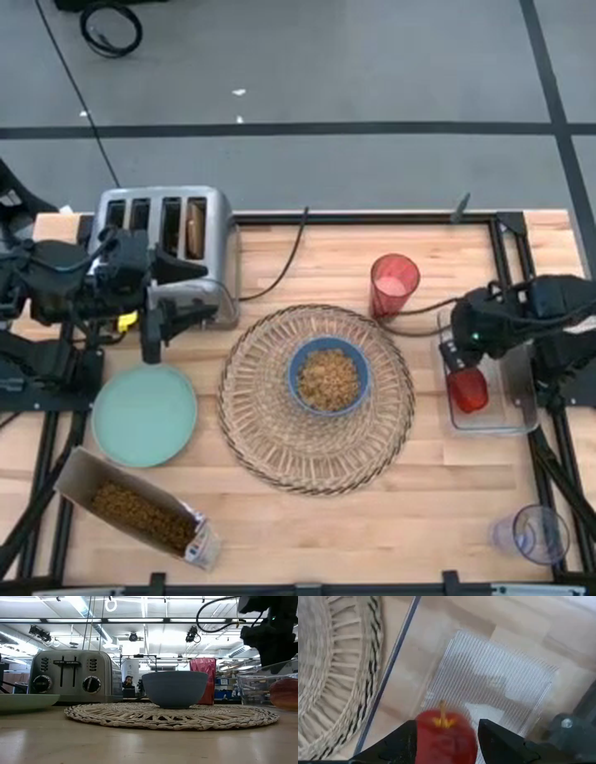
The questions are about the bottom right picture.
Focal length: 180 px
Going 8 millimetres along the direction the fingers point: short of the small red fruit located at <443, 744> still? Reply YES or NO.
YES
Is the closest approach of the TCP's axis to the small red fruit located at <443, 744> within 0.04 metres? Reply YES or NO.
YES
